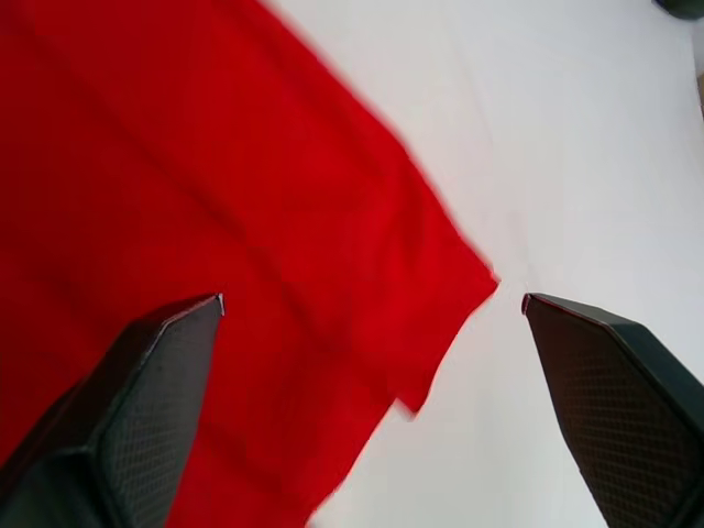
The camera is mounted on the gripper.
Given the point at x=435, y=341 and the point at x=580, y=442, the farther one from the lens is the point at x=435, y=341.
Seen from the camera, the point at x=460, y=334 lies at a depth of 16cm.
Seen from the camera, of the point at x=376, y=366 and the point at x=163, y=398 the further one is the point at x=376, y=366.
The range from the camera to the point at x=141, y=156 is 13cm.
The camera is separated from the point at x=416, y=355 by 16cm.
